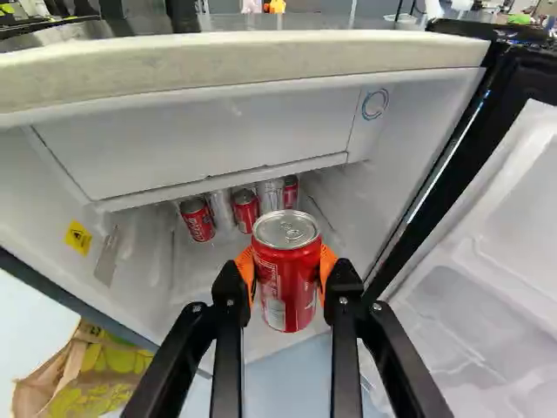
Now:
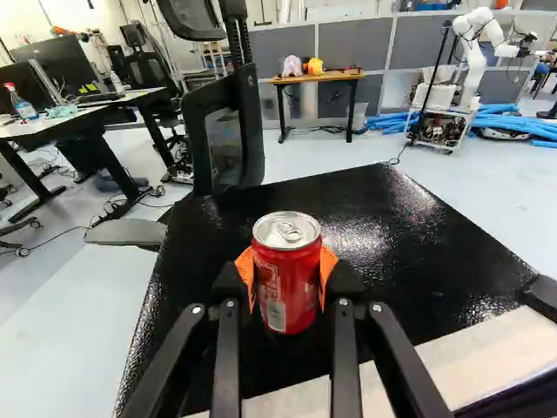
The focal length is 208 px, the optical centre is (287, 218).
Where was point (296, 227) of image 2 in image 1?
moved
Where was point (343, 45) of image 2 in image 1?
out of view
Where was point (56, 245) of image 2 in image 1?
out of view
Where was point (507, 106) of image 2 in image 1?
hidden
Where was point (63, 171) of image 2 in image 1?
out of view
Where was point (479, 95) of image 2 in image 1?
hidden
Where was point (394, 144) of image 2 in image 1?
hidden
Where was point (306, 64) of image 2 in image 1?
[268, 4]
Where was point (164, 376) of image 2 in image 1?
on the gripper
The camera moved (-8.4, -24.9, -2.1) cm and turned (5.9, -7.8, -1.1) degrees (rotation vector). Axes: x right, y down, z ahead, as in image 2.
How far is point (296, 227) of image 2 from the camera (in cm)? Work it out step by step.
Same point in image 1: it moved, so can't triangulate
Depth by eye ≈ 17.1 cm
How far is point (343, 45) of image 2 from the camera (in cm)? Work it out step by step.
Same point in image 1: out of view, so can't triangulate
Depth by eye ≈ 233.0 cm
